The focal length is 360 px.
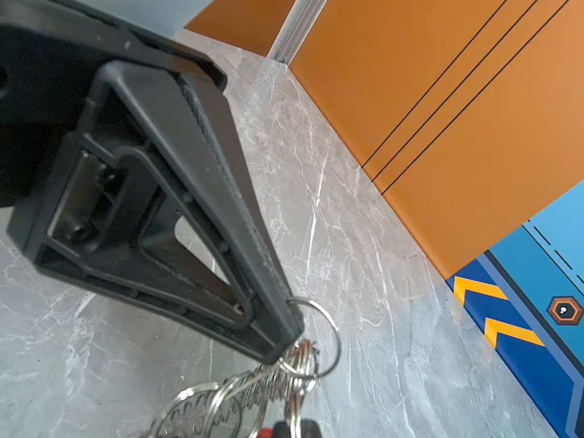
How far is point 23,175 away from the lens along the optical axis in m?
0.098

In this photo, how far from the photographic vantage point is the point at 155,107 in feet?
0.295

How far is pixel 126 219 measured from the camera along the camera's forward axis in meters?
0.109

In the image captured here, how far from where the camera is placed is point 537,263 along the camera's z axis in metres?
0.568

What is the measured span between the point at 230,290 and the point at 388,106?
27.04 inches

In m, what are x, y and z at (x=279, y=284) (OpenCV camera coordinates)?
(-0.004, 0.017, 0.099)

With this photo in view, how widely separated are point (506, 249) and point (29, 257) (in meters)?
0.660

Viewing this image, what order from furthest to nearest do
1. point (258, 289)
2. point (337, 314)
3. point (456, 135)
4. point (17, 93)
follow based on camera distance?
point (456, 135), point (337, 314), point (258, 289), point (17, 93)

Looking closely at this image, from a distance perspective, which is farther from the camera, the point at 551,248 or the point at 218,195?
the point at 551,248

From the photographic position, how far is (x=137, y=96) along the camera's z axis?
0.087 meters

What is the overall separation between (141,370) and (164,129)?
0.724ft

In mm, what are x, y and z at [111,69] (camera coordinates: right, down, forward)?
(-42, -32, 85)

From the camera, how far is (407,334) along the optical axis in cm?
46.2

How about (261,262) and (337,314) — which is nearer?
(261,262)

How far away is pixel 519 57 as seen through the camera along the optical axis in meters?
0.571

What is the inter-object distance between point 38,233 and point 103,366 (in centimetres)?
17.8

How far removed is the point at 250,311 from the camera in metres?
0.098

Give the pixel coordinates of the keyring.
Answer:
(235, 406)
